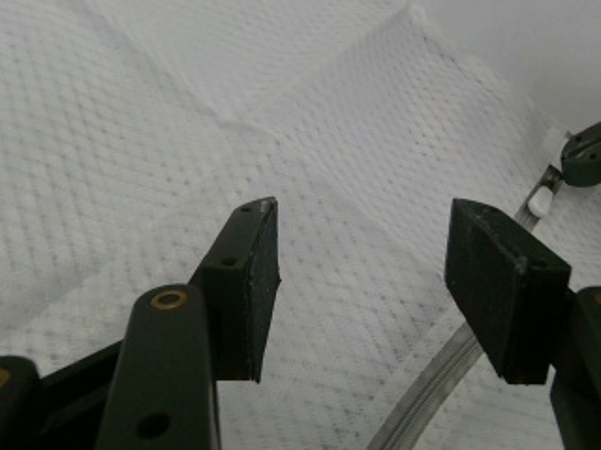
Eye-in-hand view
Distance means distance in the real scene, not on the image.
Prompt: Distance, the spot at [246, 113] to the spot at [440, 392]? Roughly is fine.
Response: 6 in

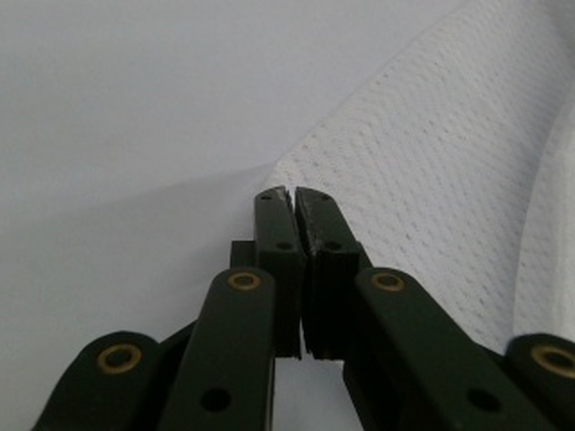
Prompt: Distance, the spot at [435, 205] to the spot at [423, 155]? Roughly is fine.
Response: 1 in

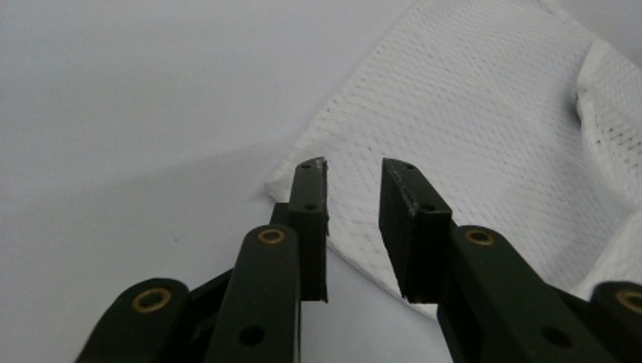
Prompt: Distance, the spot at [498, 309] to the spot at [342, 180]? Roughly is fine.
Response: 4 in

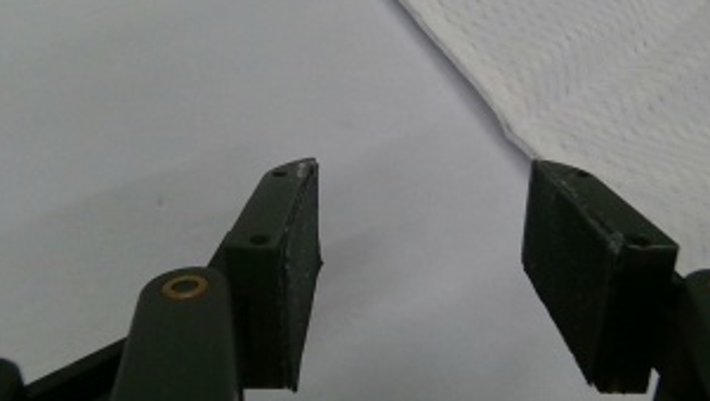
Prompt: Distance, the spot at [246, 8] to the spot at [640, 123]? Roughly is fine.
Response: 6 in

